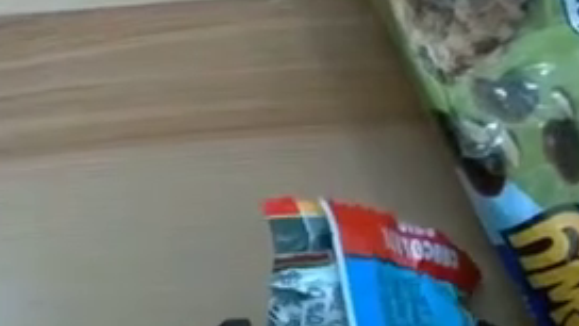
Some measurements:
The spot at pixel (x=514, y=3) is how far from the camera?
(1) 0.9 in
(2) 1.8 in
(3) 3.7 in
3
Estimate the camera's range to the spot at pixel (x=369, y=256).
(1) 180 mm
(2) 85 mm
2
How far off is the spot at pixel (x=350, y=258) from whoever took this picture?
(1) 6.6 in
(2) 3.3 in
2
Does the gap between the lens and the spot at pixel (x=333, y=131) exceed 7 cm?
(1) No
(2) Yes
2
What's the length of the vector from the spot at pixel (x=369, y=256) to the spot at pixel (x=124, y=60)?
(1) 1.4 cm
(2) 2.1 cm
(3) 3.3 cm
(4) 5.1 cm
4
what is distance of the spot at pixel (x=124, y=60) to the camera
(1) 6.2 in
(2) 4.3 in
2
